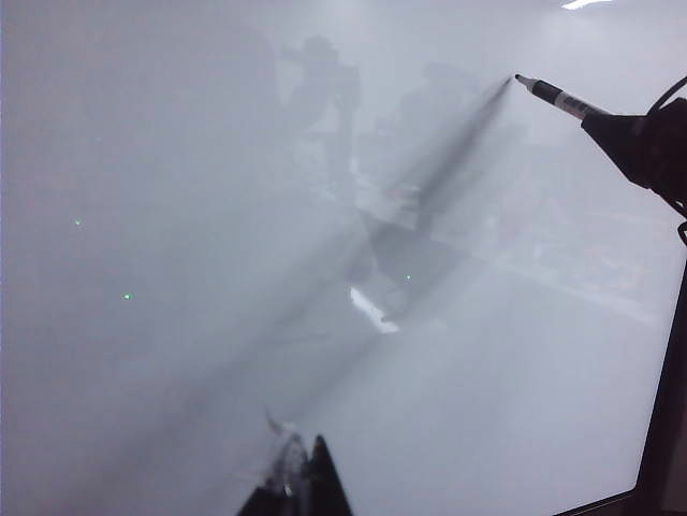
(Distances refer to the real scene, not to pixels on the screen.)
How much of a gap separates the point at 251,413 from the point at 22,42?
1.108 feet

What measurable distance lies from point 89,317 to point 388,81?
0.297 metres

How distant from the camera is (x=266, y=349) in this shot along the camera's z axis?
0.441m

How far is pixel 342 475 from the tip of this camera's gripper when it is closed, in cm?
46.8

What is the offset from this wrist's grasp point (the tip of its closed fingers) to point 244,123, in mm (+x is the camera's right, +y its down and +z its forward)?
(-71, -138, 264)

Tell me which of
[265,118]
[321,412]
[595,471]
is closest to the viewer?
[265,118]

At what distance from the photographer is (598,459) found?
0.671 metres

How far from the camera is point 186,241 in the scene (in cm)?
37.8

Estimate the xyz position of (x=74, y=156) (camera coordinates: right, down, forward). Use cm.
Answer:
(-18.4, -6.8, 32.5)

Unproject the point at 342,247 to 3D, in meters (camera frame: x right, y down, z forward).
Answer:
(-0.009, -0.010, 0.433)

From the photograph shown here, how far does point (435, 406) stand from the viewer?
1.773 ft

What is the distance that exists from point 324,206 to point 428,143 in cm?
10.9

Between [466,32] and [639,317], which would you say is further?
[639,317]

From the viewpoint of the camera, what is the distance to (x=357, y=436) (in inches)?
20.30

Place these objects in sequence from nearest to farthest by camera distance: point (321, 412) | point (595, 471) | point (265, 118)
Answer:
point (265, 118), point (321, 412), point (595, 471)

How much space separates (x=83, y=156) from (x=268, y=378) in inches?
9.54

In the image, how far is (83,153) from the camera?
1.069 ft

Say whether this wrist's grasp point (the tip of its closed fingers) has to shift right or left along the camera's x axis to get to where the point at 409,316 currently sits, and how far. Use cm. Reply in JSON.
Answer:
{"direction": "right", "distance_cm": 6.6}

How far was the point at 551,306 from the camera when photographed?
0.554 m

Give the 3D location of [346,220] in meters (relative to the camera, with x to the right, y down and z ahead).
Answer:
(-0.006, -0.033, 0.424)

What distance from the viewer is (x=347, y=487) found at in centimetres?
52.8

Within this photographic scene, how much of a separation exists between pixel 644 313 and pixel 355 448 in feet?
1.321

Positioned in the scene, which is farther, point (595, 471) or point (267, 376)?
point (595, 471)

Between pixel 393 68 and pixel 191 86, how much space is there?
158mm

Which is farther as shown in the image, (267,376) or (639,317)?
(639,317)

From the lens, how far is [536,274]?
53.1cm

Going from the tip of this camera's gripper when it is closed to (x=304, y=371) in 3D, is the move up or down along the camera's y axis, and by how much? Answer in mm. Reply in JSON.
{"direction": "down", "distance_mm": 69}
